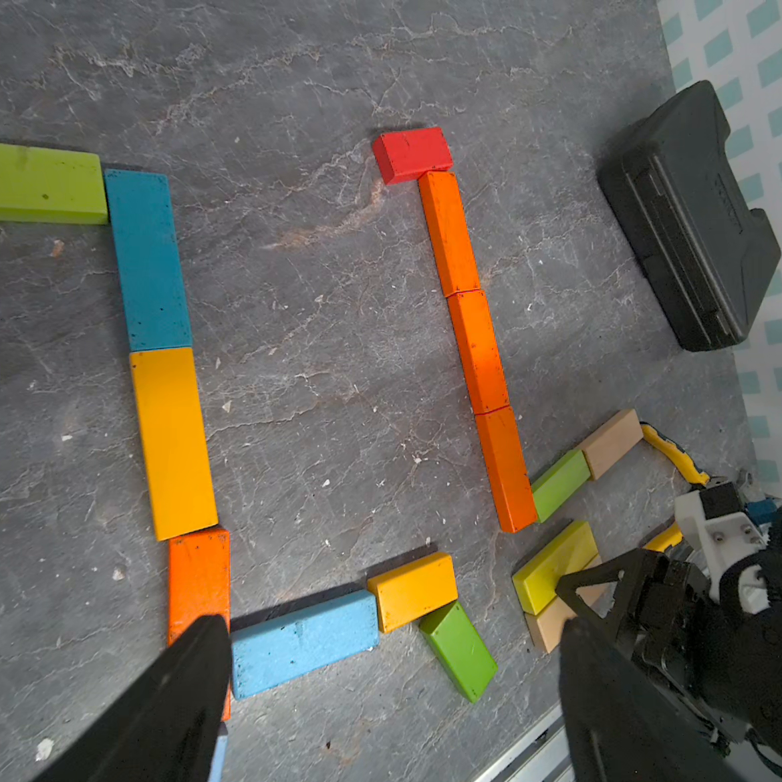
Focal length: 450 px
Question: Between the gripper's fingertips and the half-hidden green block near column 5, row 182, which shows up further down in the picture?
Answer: The gripper's fingertips are further down in the picture.

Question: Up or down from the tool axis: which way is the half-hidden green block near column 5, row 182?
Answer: In the gripper's frame, the vertical direction toward the half-hidden green block near column 5, row 182 is up.

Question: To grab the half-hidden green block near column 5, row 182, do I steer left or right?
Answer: Relative to the end effector, the half-hidden green block near column 5, row 182 falls on the left.

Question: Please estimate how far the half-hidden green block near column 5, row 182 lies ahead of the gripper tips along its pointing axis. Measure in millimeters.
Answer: The forward distance from the fingertips along the gripper's axis to the half-hidden green block near column 5, row 182 is 163 mm.

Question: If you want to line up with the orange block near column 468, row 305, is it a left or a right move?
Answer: The lateral correction needed for the orange block near column 468, row 305 is to the right.

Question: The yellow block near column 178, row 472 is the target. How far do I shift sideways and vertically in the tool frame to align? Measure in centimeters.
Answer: The in-plane displacement from the gripper axis to the yellow block near column 178, row 472 amounts to 10.9 cm left and 5.1 cm down.

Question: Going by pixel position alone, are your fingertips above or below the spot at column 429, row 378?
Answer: The fingertips appear below the spot at column 429, row 378 in the photo.

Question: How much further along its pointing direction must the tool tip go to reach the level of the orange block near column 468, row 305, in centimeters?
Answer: The remaining forward travel before the fingers are even with the orange block near column 468, row 305 is 27.5 cm.

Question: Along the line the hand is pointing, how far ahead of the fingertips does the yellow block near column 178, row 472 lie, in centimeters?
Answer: To be level with the yellow block near column 178, row 472, the gripper must still advance 12.5 cm.

